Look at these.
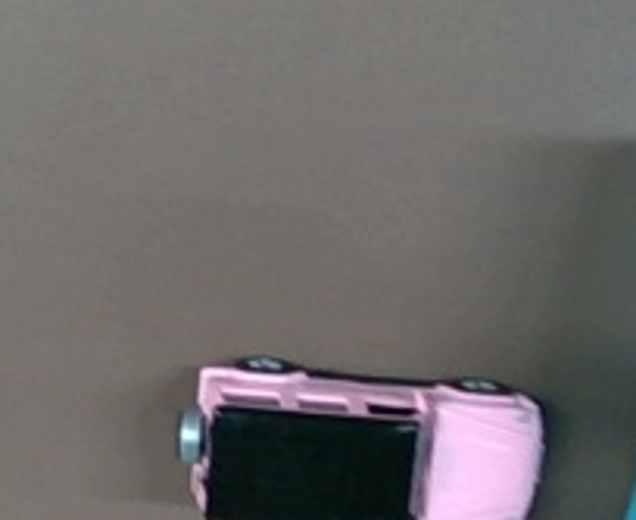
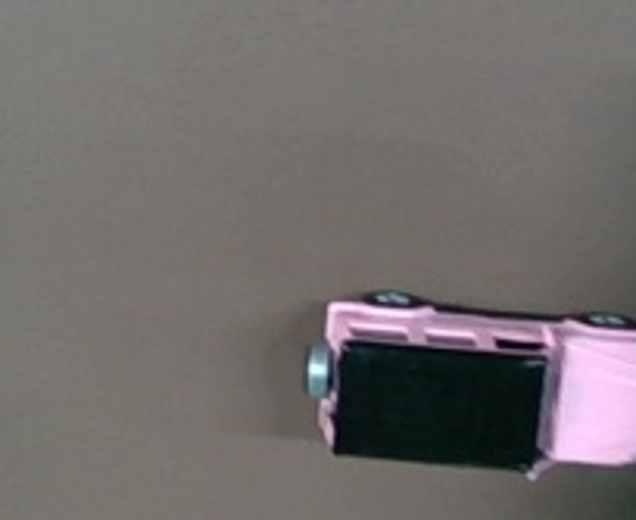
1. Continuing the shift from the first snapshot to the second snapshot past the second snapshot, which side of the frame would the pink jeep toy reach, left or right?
Right
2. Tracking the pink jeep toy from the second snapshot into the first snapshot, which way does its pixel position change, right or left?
Left
